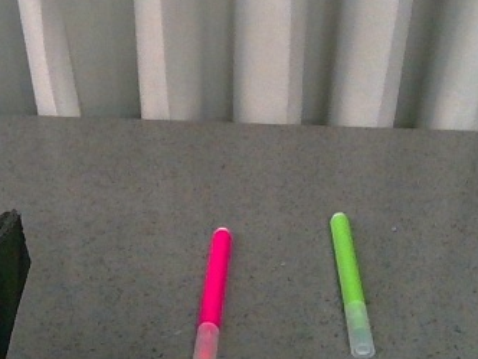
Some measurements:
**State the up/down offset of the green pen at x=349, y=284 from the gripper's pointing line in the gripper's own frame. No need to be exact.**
26 centimetres down

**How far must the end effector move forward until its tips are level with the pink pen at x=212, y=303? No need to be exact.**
21 centimetres

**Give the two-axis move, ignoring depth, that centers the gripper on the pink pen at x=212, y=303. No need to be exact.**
0 centimetres to the left / 26 centimetres down

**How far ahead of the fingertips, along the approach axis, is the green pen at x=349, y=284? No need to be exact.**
22 centimetres

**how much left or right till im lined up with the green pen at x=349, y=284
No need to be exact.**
10 centimetres to the right

